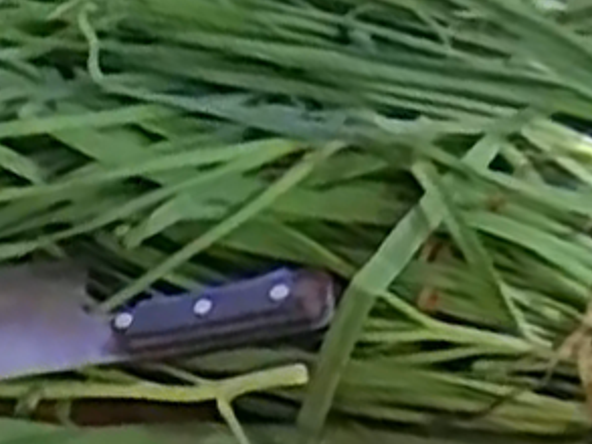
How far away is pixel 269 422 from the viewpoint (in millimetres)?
580

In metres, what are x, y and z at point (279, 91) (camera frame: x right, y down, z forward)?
(-0.007, -0.059, 0.639)

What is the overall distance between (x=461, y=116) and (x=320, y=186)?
0.248 feet

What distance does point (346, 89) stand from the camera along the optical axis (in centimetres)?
63.7

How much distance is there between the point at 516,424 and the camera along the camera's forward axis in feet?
1.78

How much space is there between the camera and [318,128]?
23.87 inches

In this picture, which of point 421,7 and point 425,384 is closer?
point 425,384

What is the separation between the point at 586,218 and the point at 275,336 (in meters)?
0.14

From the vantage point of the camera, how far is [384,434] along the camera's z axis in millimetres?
562

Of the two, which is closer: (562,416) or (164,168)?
(562,416)

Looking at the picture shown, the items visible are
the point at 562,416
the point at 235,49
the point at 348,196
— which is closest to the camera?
the point at 562,416

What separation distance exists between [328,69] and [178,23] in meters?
0.08

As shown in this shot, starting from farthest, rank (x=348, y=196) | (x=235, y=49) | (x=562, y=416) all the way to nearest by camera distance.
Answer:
1. (x=235, y=49)
2. (x=348, y=196)
3. (x=562, y=416)

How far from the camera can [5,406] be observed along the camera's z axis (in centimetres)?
58.7

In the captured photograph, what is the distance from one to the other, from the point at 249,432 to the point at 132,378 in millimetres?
53

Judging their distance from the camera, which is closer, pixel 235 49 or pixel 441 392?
pixel 441 392

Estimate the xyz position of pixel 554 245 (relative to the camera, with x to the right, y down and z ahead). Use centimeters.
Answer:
(10.5, 0.9, 57.7)

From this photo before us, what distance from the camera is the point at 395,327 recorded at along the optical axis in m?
0.56

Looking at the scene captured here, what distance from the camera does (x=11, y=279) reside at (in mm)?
614

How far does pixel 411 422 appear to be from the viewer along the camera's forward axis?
56.0 centimetres

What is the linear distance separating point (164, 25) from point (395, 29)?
0.12 m

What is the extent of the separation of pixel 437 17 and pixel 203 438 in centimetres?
25.8

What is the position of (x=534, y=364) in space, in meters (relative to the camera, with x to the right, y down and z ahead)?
(0.091, 0.054, 0.541)
